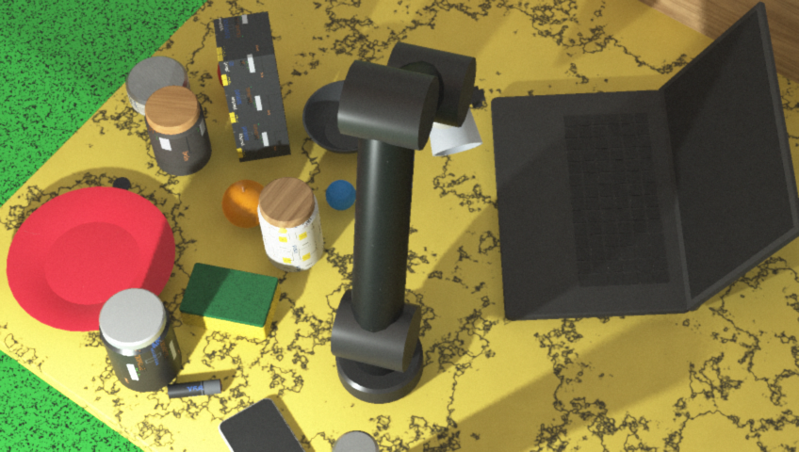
Camera distance of the plate at pixel (88, 255)? (Unit: m)
Answer: 2.28
How far does the jar at pixel (290, 224) sit from the spot at (776, 208)? (Unit: m)
Answer: 0.58
Which is the more distant of the spot at (116, 444) and the ball at pixel (340, 195)?
Answer: spot at (116, 444)
Depth of the box at pixel (252, 86) from the viewer? (Unit: m)
Answer: 2.22
depth of the spot at (776, 208)
(Unit: m)
Answer: 2.09
Find the distance between the jar at pixel (290, 224) and the camera. (Unit: m)
Answer: 2.16
the depth at the spot at (14, 295)? (Unit: m)
Answer: 2.24
